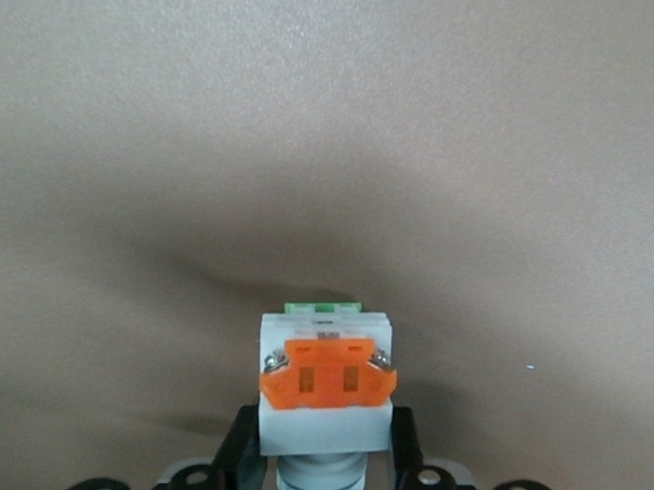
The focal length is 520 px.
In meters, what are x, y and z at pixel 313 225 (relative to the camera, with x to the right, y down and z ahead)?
(-0.004, -0.006, 0.156)

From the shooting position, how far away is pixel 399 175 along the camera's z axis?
155mm

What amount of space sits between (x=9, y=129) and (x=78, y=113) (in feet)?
0.06

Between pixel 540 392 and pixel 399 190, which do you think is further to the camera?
pixel 540 392

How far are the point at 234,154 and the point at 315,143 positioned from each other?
2.3 centimetres

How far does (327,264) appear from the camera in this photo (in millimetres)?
159

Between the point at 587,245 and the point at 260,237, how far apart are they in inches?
4.21

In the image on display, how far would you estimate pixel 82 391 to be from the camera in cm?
16.2

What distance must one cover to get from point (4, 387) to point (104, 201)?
6.5 centimetres

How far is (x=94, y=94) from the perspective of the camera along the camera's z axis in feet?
0.46

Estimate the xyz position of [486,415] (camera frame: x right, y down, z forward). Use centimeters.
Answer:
(5.6, 6.0, 17.8)

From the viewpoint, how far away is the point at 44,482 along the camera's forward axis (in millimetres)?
168

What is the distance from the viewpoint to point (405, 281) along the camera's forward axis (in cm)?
16.3

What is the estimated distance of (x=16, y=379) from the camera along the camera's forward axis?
0.520 feet

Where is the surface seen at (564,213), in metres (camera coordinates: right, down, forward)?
(0.077, -0.010, 0.163)

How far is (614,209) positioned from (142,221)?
0.15m

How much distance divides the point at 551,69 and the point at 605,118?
25 mm

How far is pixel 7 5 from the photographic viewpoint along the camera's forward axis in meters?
0.13

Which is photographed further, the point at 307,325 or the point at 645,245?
the point at 645,245

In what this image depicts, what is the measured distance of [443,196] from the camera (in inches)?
6.20

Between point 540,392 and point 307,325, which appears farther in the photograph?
point 540,392
